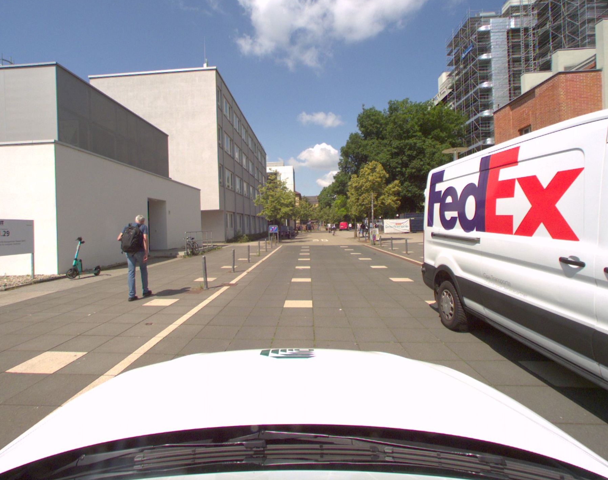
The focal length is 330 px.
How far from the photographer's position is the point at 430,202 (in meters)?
5.70

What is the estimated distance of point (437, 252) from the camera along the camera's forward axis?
5.34m

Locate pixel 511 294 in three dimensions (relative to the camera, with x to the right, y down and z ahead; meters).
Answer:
(2.11, 0.55, 3.57)

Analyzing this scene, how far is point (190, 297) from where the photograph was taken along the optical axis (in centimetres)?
717

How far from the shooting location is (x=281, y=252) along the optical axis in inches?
771

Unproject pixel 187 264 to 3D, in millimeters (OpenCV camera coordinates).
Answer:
(-4919, 1012, 13550)

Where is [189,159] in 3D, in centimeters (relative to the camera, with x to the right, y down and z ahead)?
(-1056, -727, 2909)

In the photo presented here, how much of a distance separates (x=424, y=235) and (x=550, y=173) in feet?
9.49

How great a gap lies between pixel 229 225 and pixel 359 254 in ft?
62.1

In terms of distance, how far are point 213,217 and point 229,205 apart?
2639 mm

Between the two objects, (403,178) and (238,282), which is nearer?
(238,282)

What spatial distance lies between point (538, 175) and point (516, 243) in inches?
27.0

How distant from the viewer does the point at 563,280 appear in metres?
2.89

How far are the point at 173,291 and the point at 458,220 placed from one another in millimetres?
6387

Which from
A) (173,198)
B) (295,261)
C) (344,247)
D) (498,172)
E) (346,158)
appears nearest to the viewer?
(498,172)

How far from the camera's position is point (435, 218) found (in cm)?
542

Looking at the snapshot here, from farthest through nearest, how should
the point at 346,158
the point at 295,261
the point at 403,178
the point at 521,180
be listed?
1. the point at 346,158
2. the point at 403,178
3. the point at 295,261
4. the point at 521,180

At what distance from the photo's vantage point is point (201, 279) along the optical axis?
31.8 ft

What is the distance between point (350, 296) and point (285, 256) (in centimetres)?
991

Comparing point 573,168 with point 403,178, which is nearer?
point 573,168

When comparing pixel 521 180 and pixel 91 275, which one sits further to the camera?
pixel 91 275

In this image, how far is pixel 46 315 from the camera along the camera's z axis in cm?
568

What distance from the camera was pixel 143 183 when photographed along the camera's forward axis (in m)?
16.0
